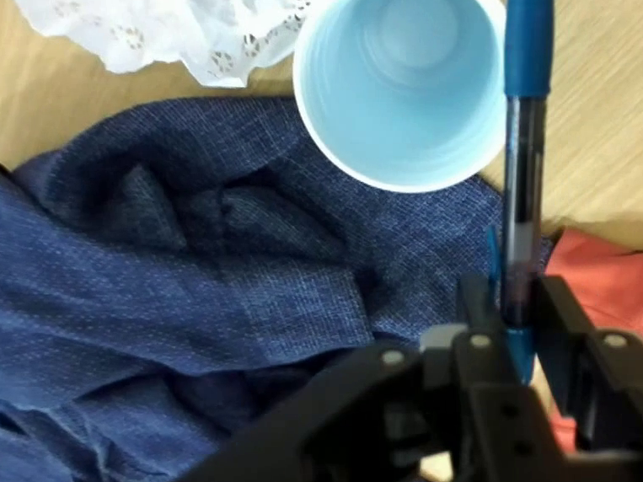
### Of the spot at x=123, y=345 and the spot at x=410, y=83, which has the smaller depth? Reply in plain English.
Of the spot at x=123, y=345 and the spot at x=410, y=83, the lower depth value goes to the spot at x=410, y=83.

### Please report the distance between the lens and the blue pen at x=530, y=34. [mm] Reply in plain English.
The blue pen at x=530, y=34 has a depth from the camera of 136 millimeters.

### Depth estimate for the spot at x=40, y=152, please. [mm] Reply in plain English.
In camera coordinates, the spot at x=40, y=152 has a depth of 445 millimeters.

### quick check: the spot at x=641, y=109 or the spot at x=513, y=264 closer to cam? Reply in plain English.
Between the spot at x=641, y=109 and the spot at x=513, y=264, the one closer to the camera is the spot at x=513, y=264.

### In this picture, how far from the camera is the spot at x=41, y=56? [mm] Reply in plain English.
The image puts the spot at x=41, y=56 at a depth of 409 millimeters.

